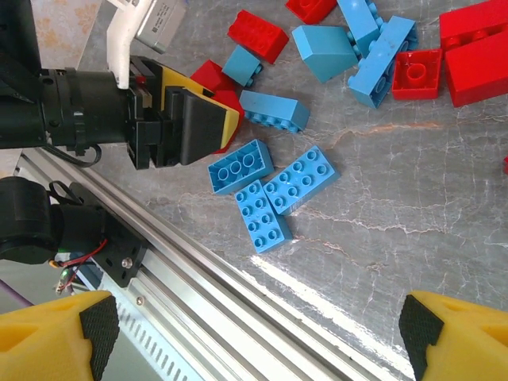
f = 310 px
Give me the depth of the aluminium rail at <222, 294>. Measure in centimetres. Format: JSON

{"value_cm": 32.6}

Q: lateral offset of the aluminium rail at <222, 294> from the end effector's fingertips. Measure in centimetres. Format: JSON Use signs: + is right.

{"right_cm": -3.7}

